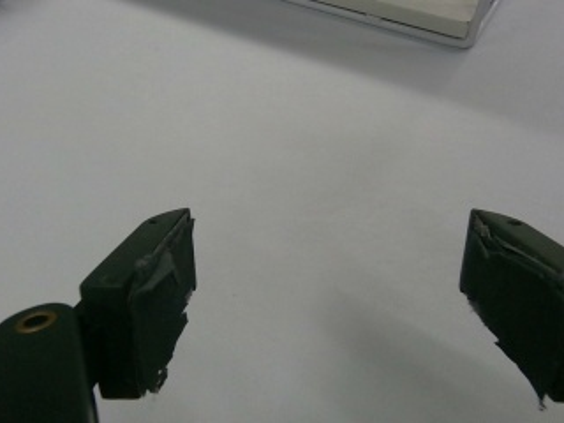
<question>Give the depth of point <379, 106> relative to the camera.</question>
<answer>197 mm.</answer>
<question>Give the depth of point <524, 184> relative to the camera.</question>
<answer>164 mm.</answer>
<question>Give the depth of point <296, 378> relative to the camera.</question>
<answer>135 mm.</answer>
<question>Give the depth of point <80, 127> relative to the camera.</question>
<answer>215 mm.</answer>
<question>Give the depth of point <62, 106> relative to the camera.</question>
<answer>226 mm.</answer>
<question>Give the depth of point <531, 203> relative to the camera.</question>
<answer>159 mm.</answer>
